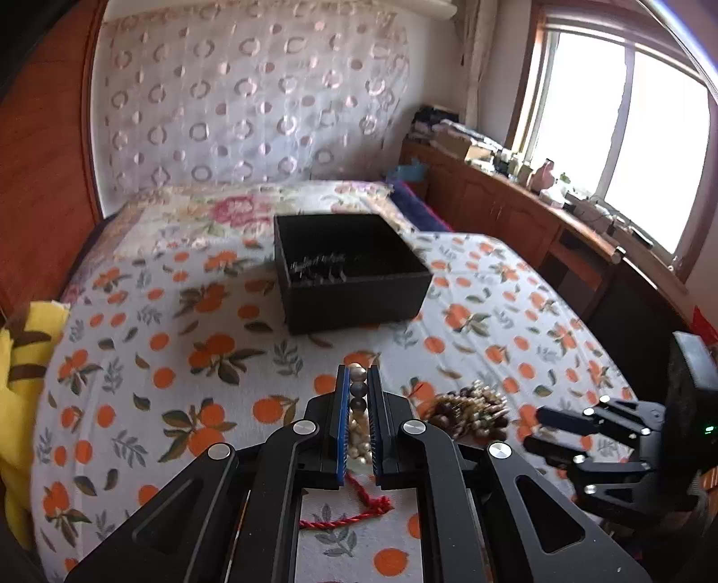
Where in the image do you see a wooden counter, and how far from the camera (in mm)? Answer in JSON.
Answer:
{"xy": [539, 224], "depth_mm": 1140}

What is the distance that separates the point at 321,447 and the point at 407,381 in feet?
0.511

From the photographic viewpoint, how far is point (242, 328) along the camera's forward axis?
23.4 cm

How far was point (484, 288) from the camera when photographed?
1.127ft

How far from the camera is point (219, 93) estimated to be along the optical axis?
1.272 metres

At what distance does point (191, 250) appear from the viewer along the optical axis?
30.8 cm

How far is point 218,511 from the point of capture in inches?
1.80

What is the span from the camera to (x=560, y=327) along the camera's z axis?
1.018ft

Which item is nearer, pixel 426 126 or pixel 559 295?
pixel 559 295

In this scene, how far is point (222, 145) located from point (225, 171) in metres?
0.212

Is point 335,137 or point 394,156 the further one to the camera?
point 394,156

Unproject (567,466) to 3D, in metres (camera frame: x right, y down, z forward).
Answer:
(0.147, 0.113, 0.127)

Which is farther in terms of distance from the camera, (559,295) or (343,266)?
(559,295)

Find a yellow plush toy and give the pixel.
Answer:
(18, 354)

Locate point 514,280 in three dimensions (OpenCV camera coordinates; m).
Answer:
(0.239, -0.038, 0.376)

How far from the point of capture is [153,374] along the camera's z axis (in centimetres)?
17.8

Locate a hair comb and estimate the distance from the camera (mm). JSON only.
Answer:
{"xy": [314, 269], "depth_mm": 291}

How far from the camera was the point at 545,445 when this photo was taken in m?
0.148

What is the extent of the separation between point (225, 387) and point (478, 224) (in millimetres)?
1682

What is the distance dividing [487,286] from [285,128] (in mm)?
1942

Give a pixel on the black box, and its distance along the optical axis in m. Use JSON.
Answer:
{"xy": [346, 269], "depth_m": 0.299}
